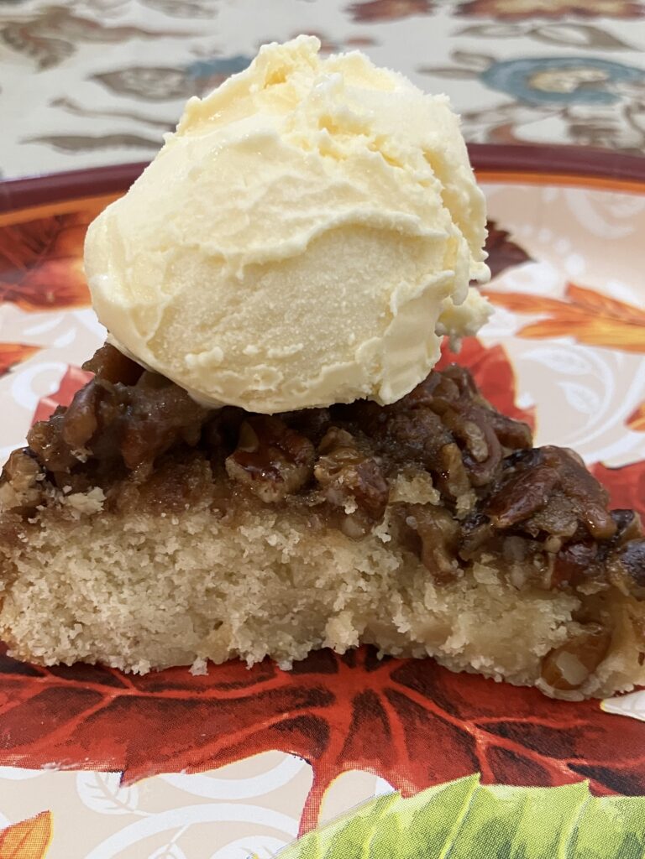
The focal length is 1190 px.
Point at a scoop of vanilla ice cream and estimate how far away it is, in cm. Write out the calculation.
Pixel: (295, 239)
Edge pixels: (109, 331), (464, 153)
Size in pixels = sqrt((464 - 109)^2 + (331 - 153)^2) = 397 px
Actual size: about 6.0 cm
Depth = focal length * actual size / size in pixels = 1190 * 6.0 / 397 = 18.0 cm
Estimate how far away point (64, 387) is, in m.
0.246
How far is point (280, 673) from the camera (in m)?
0.196
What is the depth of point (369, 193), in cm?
17.8
